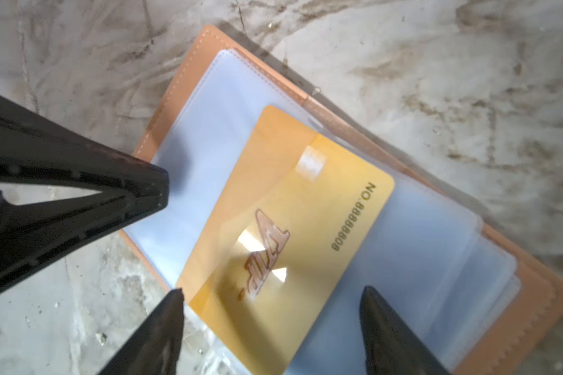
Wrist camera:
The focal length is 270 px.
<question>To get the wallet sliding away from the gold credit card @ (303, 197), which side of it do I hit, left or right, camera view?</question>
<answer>left</answer>
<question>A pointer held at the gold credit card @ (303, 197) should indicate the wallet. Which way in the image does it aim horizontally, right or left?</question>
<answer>right</answer>
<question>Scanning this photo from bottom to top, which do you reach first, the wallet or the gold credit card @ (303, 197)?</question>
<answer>the wallet</answer>
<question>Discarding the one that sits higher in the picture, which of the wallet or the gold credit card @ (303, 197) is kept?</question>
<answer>the wallet</answer>
